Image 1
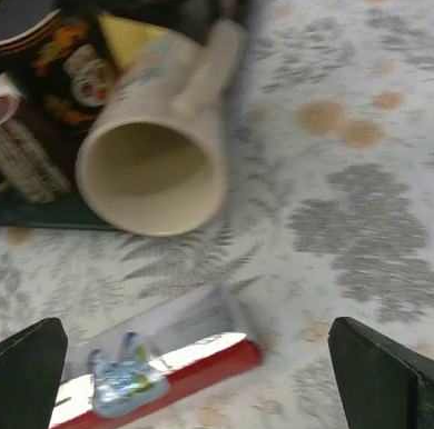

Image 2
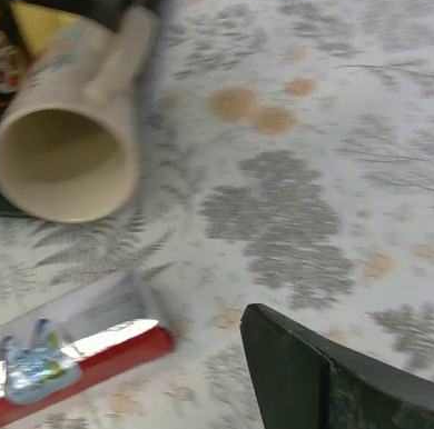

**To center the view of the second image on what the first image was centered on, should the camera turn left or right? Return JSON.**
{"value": "left"}

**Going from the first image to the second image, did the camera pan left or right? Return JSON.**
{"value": "right"}

